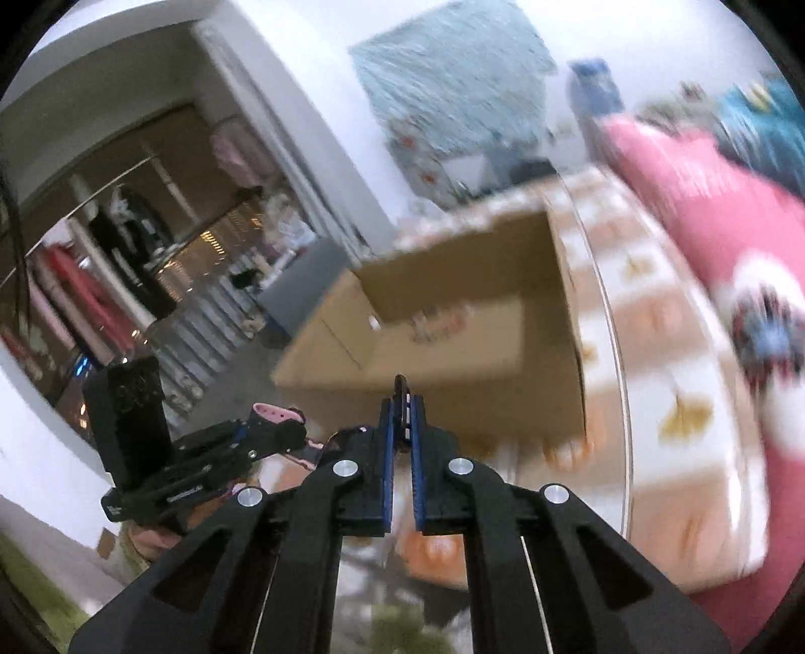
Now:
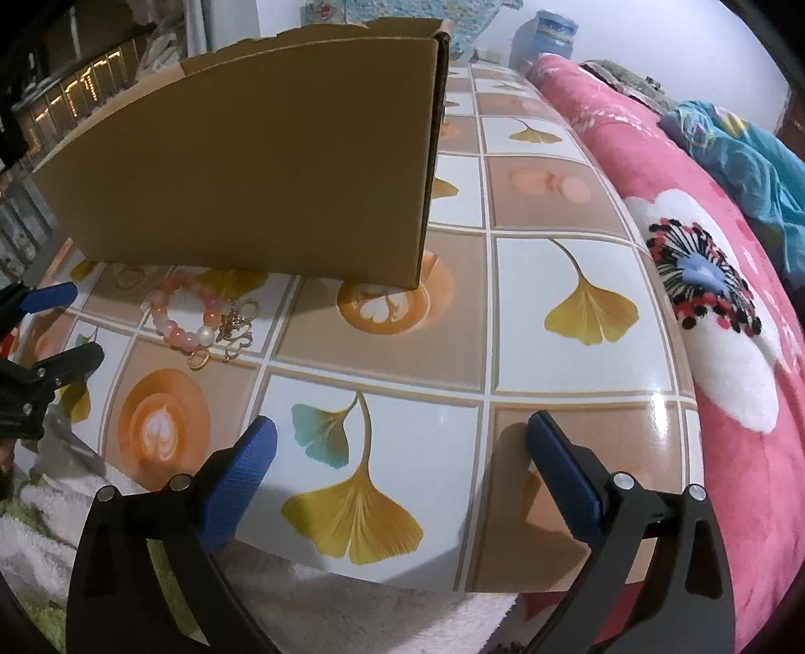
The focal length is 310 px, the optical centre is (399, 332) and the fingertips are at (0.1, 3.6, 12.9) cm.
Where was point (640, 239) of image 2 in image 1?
[720, 339]
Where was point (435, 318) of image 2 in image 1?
[598, 455]
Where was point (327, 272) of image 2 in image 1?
[534, 439]
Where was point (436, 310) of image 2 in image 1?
[598, 449]
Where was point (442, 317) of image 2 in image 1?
[601, 454]
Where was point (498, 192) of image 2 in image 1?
[623, 345]
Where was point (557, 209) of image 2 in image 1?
[661, 345]
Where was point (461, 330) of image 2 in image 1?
[612, 458]
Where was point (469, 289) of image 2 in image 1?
[614, 431]
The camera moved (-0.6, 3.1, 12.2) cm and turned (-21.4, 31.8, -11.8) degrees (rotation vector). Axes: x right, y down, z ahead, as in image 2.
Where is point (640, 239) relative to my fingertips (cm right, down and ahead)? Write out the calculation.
In image 1: (720, 339)
Lens distortion: too large to triangulate
Estimated depth ~ 15.5 cm
Right of the camera ~ 16.3 cm
Down from the camera ~ -6.3 cm
Offset = (right, down, depth) - fingertips = (16.3, -6.3, 15.5) - (0.1, 3.6, 12.9) = (16.2, -9.9, 2.6) cm
Is that point where the fingertips would close? no
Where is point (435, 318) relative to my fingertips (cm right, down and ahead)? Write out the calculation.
In image 1: (598, 455)
Lens distortion: too large to triangulate
Estimated depth ~ 14.1 cm
Right of the camera = (x - centre x) * depth / focal length = (435 - 399) * 14.1 / 310 = 1.6 cm
Down from the camera = (y - centre y) * depth / focal length = (318 - 332) * 14.1 / 310 = -0.6 cm
Offset = (right, down, depth) - fingertips = (1.6, -0.6, 14.1) - (0.1, 3.6, 12.9) = (1.5, -4.2, 1.2) cm
Is that point where the fingertips would close? no
